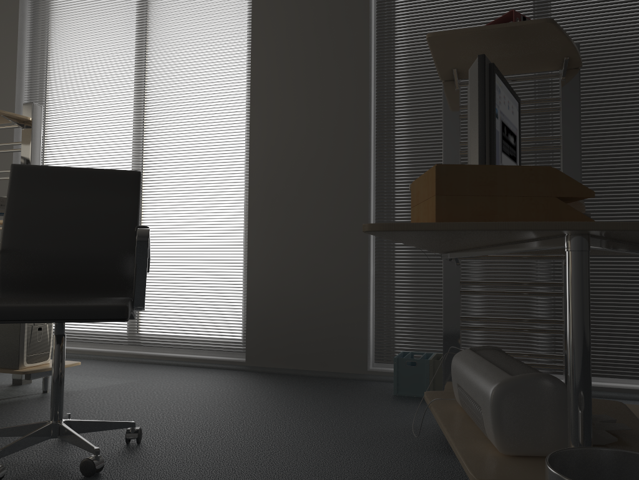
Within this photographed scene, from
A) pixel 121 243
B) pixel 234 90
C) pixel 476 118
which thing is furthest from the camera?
pixel 234 90

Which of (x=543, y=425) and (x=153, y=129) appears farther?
(x=153, y=129)

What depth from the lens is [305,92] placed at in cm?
351

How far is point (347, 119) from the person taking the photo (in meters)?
3.41

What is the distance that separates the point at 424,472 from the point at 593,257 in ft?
5.89

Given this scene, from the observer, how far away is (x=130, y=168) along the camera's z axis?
13.2 feet

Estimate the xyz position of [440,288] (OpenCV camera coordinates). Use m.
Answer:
(0.71, 0.28, 3.24)

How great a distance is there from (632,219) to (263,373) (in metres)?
2.27

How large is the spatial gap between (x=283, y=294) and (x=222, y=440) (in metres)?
1.46

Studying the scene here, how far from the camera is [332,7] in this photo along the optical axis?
3.48 meters

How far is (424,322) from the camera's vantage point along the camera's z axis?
3.26m

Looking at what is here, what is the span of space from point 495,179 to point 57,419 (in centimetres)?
164

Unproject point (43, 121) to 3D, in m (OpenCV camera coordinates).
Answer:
(-2.14, -0.91, 4.28)

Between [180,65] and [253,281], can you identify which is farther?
[180,65]

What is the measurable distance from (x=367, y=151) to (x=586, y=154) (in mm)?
1218

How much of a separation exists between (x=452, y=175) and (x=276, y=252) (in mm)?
2524

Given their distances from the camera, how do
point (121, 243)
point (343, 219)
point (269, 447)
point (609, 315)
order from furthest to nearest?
point (343, 219)
point (609, 315)
point (121, 243)
point (269, 447)

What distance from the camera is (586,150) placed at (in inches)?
119

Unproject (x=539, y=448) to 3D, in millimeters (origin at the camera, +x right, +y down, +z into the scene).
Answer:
(430, 407, 1082)

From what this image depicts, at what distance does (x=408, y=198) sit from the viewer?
3.33 metres

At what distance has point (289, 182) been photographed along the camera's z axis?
351 cm

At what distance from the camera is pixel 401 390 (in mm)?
2867

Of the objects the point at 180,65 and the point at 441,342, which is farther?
the point at 180,65
